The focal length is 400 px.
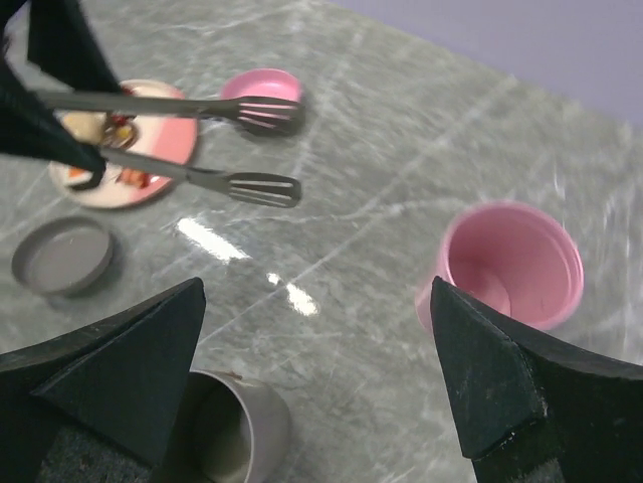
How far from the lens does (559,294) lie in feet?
1.07

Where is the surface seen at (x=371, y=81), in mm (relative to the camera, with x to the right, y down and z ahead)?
(62, -231, 577)

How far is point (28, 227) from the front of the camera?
525mm

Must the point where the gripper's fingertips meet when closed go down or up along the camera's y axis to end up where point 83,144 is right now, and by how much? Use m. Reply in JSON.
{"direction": "up", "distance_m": 0.084}

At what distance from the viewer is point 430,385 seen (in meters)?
0.42

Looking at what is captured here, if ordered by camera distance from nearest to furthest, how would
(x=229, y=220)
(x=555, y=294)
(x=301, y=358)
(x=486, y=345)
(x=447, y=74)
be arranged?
(x=486, y=345)
(x=555, y=294)
(x=301, y=358)
(x=229, y=220)
(x=447, y=74)

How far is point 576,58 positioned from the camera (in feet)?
1.64

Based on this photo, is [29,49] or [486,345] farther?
[29,49]

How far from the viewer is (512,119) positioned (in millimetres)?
537

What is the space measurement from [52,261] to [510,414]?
22.28 inches

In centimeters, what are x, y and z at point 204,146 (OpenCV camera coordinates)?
(-17.5, -13.0, 55.4)

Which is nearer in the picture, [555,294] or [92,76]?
[92,76]

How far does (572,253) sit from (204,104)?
1.021 feet

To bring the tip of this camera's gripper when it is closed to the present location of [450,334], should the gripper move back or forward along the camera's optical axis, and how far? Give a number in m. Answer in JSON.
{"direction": "back", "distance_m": 0.026}

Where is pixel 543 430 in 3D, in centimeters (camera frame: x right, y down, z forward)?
(3.8, 3.4, 7.0)

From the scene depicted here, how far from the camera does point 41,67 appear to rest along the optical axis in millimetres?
286

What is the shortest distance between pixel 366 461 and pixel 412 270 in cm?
21.0

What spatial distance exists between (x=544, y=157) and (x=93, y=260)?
0.59 meters

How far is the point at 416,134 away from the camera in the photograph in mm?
538

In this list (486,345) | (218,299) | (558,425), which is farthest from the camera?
(218,299)

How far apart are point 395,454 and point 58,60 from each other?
0.45 meters

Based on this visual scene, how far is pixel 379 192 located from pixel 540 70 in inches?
11.24

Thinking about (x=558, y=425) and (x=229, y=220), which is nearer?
(x=558, y=425)

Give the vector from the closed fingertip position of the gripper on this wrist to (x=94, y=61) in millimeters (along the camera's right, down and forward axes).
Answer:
(-161, -145, 129)

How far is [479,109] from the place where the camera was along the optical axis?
546 millimetres

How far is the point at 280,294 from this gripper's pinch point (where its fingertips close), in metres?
0.33

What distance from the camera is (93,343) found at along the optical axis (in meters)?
0.09
